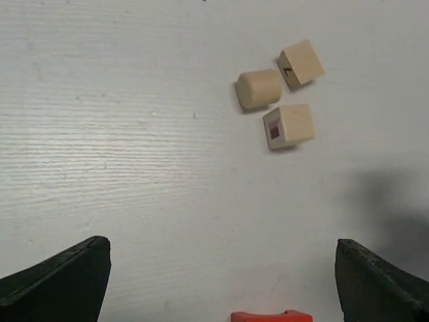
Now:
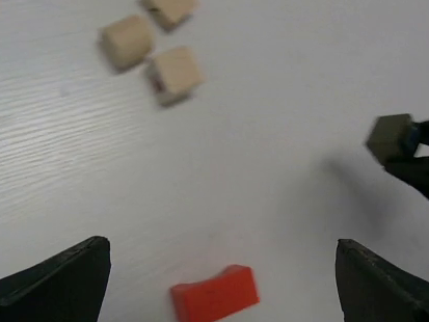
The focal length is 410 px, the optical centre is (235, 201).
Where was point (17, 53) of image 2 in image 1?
[169, 75]
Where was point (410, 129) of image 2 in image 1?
moved
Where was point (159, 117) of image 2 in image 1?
[266, 159]
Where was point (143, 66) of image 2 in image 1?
[266, 113]
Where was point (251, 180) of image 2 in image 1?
[330, 237]
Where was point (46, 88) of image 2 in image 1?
[182, 109]
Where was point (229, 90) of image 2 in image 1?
[330, 153]
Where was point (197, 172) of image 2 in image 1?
[284, 216]
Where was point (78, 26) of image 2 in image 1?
[222, 66]
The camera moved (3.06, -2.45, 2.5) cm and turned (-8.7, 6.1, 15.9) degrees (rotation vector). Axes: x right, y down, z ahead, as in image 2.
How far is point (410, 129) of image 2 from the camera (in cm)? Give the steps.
Same point in image 1: it moved, so can't triangulate
Depth by eye ≈ 29.6 cm
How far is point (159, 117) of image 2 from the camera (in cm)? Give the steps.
Same point in image 1: (266, 159)
Lens distortion: small
Corrected for the turn = (266, 159) rotated by (8.7, -6.1, -15.9) degrees = (201, 94)
Parallax in x = 201 − 159 = 42 px
Pixels from centre = 201 − 235 = -34 px
Depth = (focal length × move right − pixels from centre × move ahead) / parallax = (410 × 3.06 − (-34) × 2.5) / 42 = (1254.6 − (-85)) / 42 = 1339.6 / 42 = 31.9 cm
